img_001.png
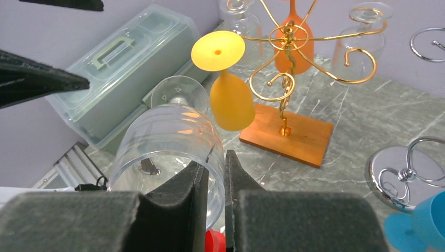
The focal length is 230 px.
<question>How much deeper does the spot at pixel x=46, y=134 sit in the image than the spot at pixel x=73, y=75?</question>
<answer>approximately 46.7cm</answer>
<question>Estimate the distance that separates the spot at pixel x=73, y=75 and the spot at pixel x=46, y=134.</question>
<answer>approximately 61.6cm</answer>
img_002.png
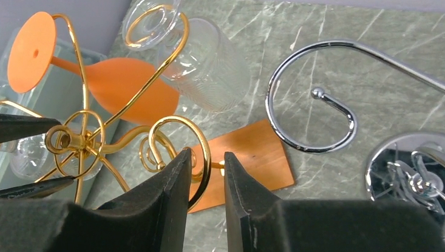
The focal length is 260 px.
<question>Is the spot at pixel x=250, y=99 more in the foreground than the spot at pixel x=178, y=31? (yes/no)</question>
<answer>no</answer>
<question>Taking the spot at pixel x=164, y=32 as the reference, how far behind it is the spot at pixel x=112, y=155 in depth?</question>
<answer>approximately 45.3cm</answer>
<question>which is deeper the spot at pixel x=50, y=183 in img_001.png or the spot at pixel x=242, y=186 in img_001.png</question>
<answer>the spot at pixel x=50, y=183 in img_001.png</answer>
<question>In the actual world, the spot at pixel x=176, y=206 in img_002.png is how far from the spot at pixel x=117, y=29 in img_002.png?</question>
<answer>approximately 79.5cm</answer>
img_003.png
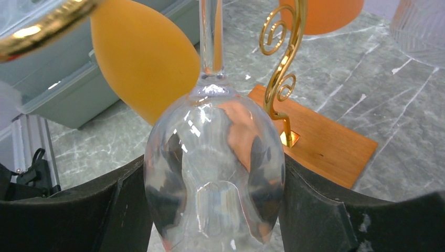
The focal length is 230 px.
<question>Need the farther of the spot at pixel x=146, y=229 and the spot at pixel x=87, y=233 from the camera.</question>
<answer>the spot at pixel x=146, y=229</answer>
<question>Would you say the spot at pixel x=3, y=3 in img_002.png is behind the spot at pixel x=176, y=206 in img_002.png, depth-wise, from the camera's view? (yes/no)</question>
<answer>yes</answer>
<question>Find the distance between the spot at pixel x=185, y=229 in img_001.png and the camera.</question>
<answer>approximately 6.5cm</answer>
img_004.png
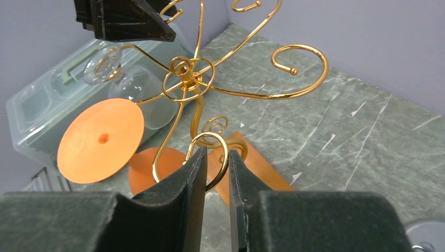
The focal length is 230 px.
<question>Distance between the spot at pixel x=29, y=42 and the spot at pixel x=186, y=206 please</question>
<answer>approximately 63.3cm</answer>
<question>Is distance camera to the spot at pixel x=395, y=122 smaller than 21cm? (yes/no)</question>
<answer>no</answer>
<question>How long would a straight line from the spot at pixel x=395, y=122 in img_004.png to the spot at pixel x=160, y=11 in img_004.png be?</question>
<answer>approximately 48.8cm</answer>
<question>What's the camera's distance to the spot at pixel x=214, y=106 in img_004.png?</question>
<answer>approximately 61.9cm</answer>
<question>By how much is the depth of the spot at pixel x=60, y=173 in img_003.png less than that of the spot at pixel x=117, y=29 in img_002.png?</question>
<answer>29.0cm</answer>
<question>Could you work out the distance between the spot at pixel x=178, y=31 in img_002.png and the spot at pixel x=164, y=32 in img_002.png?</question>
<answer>approximately 1.0cm</answer>
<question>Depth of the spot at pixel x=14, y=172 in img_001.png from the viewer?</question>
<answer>approximately 63.3cm</answer>
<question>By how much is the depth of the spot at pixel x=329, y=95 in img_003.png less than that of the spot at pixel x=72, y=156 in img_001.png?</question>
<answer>32.6cm</answer>
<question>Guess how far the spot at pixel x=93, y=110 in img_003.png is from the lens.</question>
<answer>approximately 49.8cm</answer>
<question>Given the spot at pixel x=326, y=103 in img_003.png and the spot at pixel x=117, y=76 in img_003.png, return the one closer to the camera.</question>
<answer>the spot at pixel x=117, y=76 in img_003.png</answer>
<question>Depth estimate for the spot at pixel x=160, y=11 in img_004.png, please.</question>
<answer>approximately 29.8cm</answer>
